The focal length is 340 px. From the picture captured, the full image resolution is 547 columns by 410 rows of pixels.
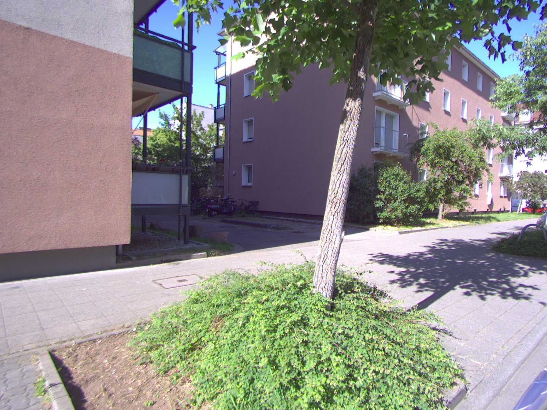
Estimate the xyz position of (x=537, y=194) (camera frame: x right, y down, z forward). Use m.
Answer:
(23.64, -0.87, 29.69)

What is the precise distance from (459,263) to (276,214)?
12766 millimetres

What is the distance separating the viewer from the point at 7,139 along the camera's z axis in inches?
200

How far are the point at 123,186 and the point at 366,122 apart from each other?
4832 millimetres

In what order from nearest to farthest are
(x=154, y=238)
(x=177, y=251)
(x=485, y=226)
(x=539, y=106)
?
(x=177, y=251) → (x=154, y=238) → (x=539, y=106) → (x=485, y=226)

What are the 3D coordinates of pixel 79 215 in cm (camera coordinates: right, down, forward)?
(-322, 16, 573)

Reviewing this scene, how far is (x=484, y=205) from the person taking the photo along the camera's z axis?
2881cm

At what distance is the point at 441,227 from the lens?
50.3 ft

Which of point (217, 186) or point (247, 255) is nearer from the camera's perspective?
point (247, 255)

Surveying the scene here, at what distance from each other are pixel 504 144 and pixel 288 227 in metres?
7.95

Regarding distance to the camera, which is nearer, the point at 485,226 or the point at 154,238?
the point at 154,238

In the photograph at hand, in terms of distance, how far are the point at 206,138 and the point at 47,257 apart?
2657 centimetres

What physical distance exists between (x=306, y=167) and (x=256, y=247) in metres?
9.44

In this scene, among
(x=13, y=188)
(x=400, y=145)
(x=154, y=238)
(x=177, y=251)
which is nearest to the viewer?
(x=13, y=188)

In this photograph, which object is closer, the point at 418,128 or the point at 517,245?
the point at 517,245

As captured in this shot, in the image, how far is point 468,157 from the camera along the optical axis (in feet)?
53.7

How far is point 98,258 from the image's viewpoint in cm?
611

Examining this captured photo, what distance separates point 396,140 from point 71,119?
17.2m

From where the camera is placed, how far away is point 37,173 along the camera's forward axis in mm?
5338

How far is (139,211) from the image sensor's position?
7.51m

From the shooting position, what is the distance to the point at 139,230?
11372 millimetres

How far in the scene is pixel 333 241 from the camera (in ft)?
34.9

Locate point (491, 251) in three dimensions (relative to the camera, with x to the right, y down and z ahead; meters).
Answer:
(6.07, 1.24, 9.29)
